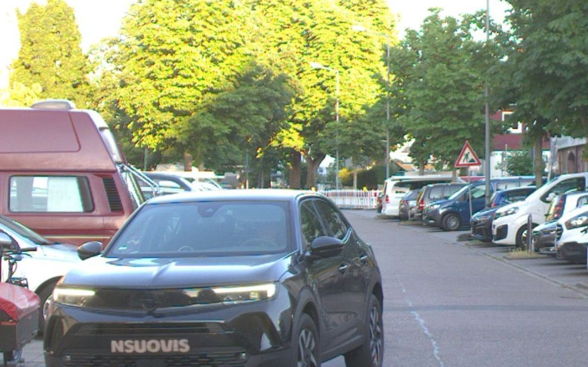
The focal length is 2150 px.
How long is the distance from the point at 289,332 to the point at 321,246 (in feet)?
4.50

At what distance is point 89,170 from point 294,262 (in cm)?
1018

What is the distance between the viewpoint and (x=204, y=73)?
7986 cm

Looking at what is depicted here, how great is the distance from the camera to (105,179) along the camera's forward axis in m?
24.8

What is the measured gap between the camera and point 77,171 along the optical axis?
2481 cm

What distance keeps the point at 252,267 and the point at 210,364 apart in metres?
0.81

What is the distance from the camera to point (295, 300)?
1444cm

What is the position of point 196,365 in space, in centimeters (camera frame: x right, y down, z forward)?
(-64, 119, 1421)

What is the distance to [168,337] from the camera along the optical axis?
14.2 metres

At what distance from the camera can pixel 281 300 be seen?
14.4m

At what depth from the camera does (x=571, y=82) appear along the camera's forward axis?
4803 centimetres

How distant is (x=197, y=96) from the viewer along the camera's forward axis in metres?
79.5

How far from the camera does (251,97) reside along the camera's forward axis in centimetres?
7913

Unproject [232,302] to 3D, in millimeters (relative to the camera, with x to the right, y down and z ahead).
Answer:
(-405, 789, 14279)

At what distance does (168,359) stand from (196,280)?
0.55 metres

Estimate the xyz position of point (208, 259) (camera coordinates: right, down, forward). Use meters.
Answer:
(-0.60, 0.53, 15.10)
